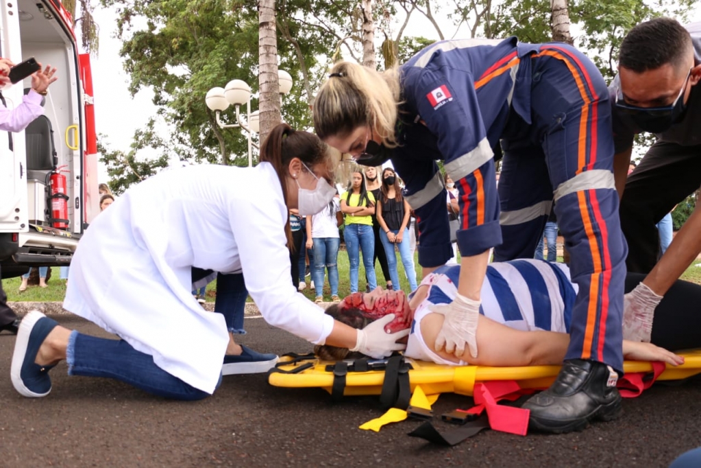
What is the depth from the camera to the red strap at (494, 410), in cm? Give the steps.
Edge pixels: (467, 410), (528, 422)
True span parallel to the image plane ≈ 22.2 cm
Apparent span = √((528 − 467)² + (422 − 410)²) = 62 px
Focal length ≈ 600 px
Depth = focal length × true span / apparent span = 600 × 22.2 / 62 = 214.8 cm
